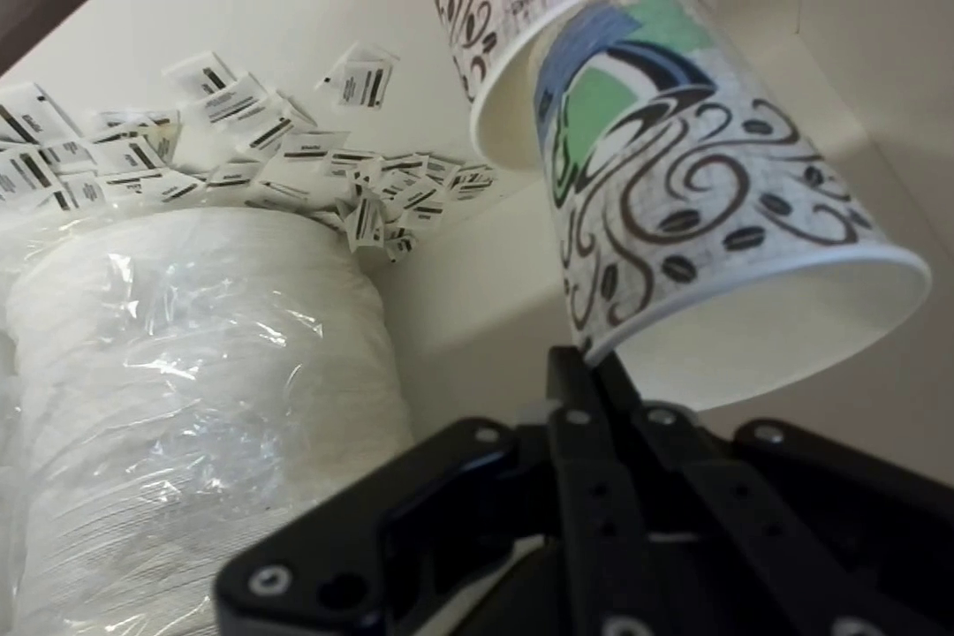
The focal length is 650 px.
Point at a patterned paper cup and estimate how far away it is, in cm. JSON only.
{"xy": [742, 279], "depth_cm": 13.0}
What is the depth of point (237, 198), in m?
0.393
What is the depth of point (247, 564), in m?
0.088
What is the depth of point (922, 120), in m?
0.366
